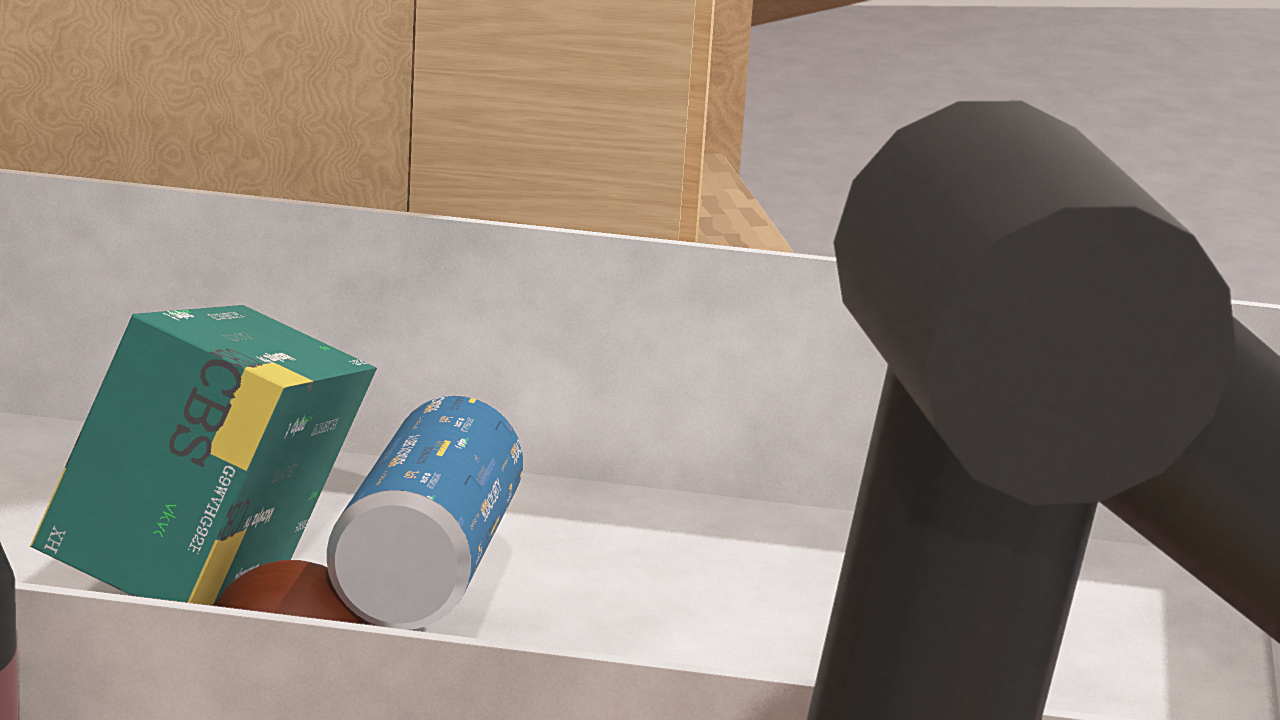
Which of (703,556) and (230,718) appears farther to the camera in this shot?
(703,556)

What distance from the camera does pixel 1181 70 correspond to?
17.912 ft

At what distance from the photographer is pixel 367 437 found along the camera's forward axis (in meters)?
1.353

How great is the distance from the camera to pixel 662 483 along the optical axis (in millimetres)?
1340

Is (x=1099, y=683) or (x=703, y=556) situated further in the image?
(x=703, y=556)

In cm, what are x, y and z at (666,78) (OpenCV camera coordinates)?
(1.2, -12.7, 133.9)

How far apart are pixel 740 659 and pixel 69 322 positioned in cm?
36.8

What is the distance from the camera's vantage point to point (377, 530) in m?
1.068

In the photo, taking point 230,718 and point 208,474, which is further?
point 208,474

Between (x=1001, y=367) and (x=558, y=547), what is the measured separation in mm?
674

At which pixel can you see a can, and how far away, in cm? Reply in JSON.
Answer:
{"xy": [425, 513], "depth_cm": 106.5}

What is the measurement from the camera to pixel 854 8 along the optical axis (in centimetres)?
573.0

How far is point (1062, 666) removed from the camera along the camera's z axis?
1.202m

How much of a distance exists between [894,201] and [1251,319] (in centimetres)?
65.4

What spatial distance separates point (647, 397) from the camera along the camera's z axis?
132.6 cm

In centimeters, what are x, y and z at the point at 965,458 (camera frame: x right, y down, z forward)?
(6.8, 2.1, 62.3)

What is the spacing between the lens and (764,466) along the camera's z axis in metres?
1.329

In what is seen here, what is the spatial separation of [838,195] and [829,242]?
22.8 cm
